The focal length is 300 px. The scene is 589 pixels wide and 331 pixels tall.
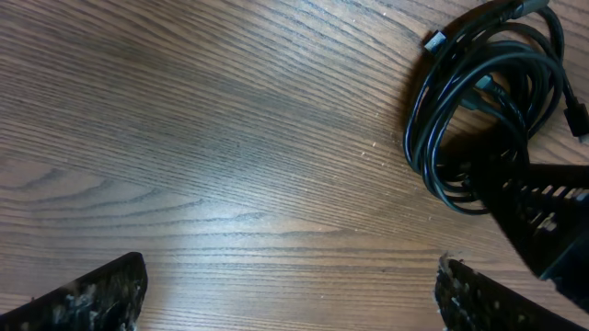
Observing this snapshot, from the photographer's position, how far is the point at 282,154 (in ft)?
0.706

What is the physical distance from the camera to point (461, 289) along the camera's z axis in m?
0.081

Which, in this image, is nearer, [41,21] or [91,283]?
[91,283]

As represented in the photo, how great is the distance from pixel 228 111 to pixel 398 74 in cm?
11.7

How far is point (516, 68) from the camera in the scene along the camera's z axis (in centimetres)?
20.0

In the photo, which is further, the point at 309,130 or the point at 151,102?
the point at 309,130

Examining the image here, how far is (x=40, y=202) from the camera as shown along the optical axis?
0.202m

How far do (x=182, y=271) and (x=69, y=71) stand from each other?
167 millimetres

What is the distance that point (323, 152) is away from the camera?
22.0 cm

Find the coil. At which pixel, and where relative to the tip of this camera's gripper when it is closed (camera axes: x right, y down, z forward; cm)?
(479, 101), offset (12.7, -7.8, 10.9)

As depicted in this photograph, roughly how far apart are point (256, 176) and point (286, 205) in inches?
1.39

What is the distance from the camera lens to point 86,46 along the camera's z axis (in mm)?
166

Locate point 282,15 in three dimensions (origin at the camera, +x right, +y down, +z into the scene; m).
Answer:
(-0.008, -0.089, 0.175)

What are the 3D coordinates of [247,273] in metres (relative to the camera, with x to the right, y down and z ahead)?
(-0.042, 0.094, 0.262)

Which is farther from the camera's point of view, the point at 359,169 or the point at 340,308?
the point at 340,308

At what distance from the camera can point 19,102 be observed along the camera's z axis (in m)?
0.173

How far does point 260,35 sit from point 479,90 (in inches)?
6.12

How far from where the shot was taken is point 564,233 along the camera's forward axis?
145mm
